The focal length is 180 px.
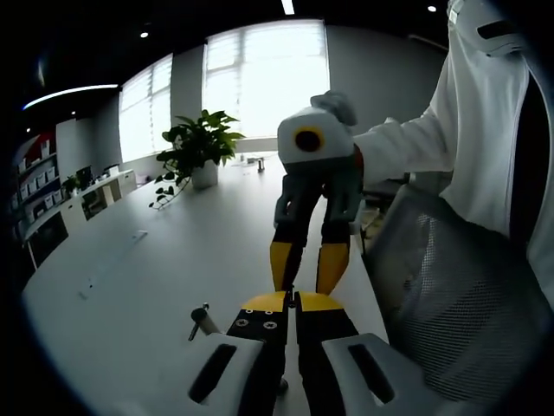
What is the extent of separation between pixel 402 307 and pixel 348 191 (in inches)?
7.95

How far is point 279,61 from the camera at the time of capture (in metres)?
1.770

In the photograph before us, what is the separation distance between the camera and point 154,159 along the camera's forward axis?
248.1 cm

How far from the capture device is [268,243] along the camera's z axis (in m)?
0.385

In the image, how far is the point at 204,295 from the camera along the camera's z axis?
250mm

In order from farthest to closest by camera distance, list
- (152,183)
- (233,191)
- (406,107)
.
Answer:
(406,107)
(152,183)
(233,191)

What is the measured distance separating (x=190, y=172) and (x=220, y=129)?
0.238 meters

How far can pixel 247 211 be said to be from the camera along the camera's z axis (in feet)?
1.738

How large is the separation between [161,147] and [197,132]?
258.1 cm

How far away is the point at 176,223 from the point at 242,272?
0.314 meters

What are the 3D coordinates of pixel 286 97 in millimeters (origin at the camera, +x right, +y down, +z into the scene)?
(-37, -1432, 1987)

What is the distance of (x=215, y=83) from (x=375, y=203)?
102.72 inches

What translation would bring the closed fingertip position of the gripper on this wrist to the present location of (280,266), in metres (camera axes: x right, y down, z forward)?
(-0.010, -0.013, 0.031)

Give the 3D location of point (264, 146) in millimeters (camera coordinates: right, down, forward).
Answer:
(-319, -837, 2259)

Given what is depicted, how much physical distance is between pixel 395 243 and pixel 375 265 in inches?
2.24

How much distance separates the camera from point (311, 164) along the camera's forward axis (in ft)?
0.582

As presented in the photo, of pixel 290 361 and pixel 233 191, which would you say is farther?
pixel 233 191

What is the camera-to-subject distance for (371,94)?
1794 mm

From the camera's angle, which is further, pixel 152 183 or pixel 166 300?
pixel 152 183

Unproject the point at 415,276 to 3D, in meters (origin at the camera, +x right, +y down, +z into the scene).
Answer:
(0.192, 0.098, 0.218)

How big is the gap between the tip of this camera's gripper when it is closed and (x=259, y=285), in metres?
0.181

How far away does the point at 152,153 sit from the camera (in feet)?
8.054

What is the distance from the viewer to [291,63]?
69.82 inches

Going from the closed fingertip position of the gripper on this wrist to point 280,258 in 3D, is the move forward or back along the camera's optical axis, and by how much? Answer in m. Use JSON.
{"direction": "forward", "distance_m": 0.035}

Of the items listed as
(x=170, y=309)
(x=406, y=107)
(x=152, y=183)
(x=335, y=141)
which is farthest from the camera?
(x=406, y=107)

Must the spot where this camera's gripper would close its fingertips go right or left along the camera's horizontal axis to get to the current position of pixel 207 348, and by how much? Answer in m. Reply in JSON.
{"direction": "left", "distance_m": 0.033}

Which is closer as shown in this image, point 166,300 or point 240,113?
point 166,300
